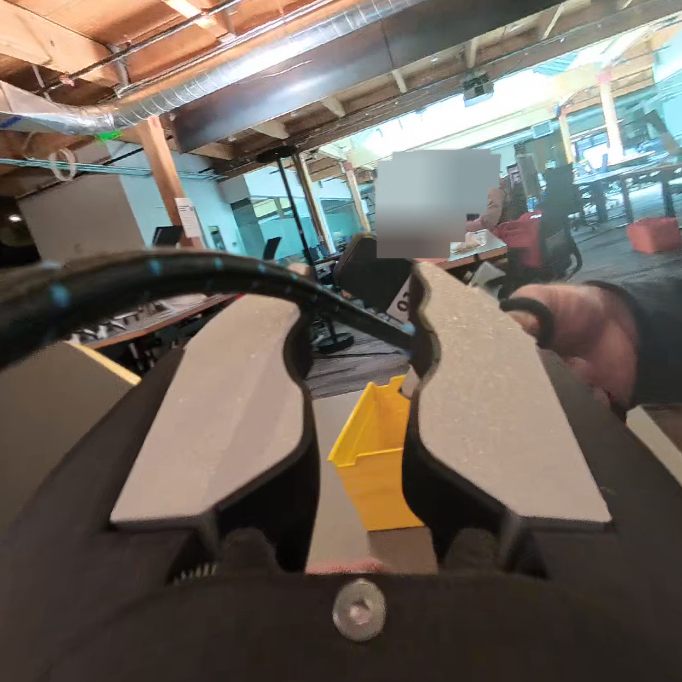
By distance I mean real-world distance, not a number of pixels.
the point at (155, 307) distance from the point at (83, 446):
3386 mm.
line length the point at (584, 502) to the point at (103, 90):
5735 mm.
depth of the point at (77, 458):
74 mm.
camera depth of the point at (584, 502):
64 mm.
